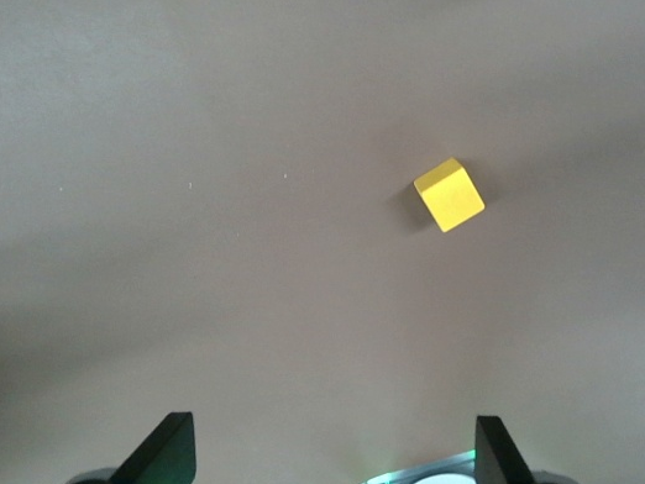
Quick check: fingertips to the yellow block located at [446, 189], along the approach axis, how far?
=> 32.1 cm in the pointing direction.
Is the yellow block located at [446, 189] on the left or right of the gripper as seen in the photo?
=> I'm going with right.
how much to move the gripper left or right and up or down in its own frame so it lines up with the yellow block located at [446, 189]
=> The gripper should go 8.8 cm to the right and 8.7 cm up.
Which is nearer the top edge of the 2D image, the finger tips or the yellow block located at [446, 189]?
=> The yellow block located at [446, 189] is nearer the top of the 2D image than the finger tips.
